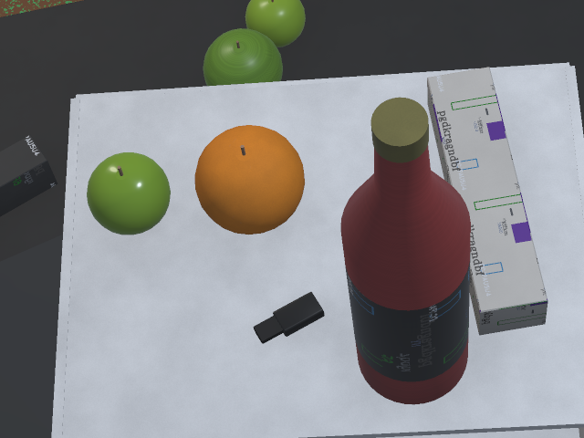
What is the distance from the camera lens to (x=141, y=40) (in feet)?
5.555

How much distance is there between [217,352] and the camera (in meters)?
1.103

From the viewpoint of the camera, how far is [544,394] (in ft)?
3.499

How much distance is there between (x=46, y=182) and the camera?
5.259 ft

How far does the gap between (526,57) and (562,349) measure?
0.618m

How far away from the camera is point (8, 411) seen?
1500 mm

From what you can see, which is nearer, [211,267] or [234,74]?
[211,267]

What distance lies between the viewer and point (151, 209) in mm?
1118

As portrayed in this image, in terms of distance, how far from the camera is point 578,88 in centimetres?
161.6

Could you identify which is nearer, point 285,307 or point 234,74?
point 285,307

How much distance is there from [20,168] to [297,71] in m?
0.306

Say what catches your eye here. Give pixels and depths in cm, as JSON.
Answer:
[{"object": "bottle", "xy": [407, 264], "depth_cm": 89.9}]

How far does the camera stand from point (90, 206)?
1.127 m

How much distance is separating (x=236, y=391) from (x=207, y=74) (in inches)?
22.82

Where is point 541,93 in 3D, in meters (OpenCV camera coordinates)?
(0.186, -0.093, 1.180)

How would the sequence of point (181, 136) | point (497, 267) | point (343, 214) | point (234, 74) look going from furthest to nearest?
point (234, 74)
point (181, 136)
point (497, 267)
point (343, 214)

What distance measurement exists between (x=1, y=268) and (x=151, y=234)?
46.3 cm

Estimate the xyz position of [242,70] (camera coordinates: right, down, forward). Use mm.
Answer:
(-50, -148, 1580)
